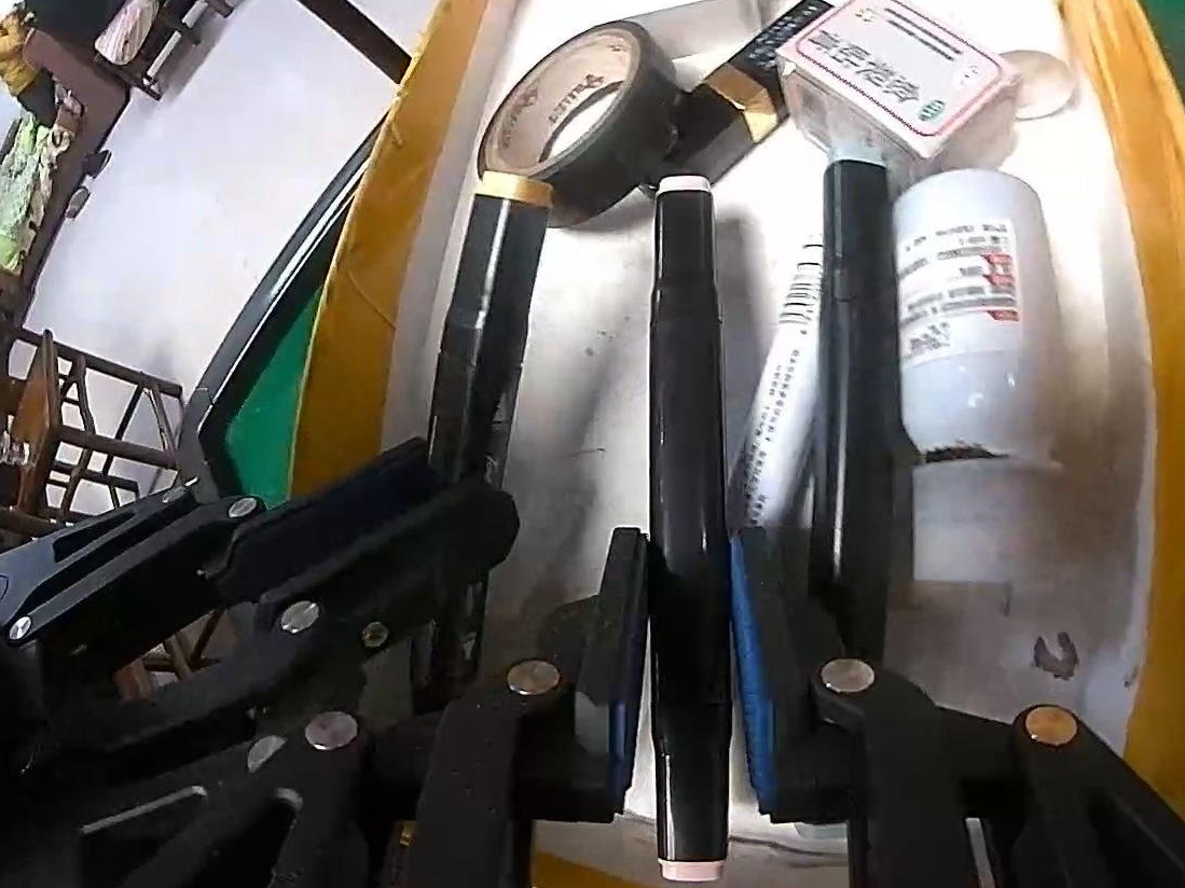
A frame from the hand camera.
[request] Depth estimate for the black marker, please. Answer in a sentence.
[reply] Along the camera's viewing axis, the black marker is 12.4 centimeters out.
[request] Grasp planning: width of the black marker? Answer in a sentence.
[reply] To fit around the black marker, the fingers should spread 1.4 centimeters.
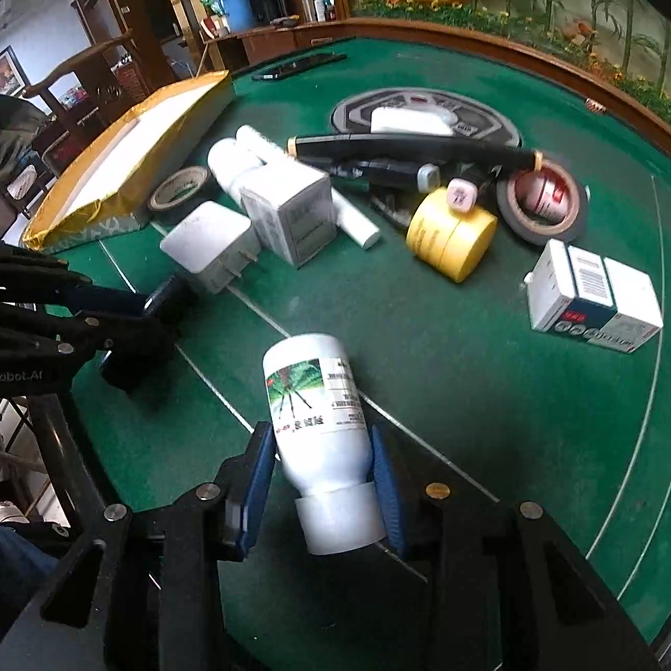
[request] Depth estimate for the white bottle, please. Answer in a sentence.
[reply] Along the camera's viewing axis, the white bottle is 10.2 centimeters out.
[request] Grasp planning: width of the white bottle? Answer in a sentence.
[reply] To fit around the white bottle, the fingers should spread 3.3 centimeters.
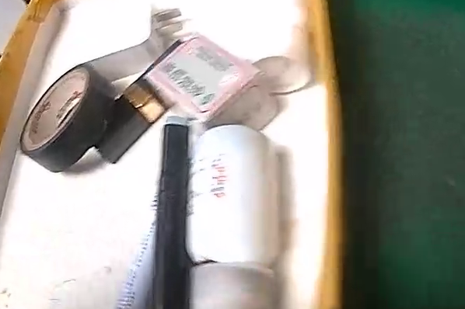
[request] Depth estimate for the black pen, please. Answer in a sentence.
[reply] Along the camera's viewing axis, the black pen is 18.7 centimeters out.
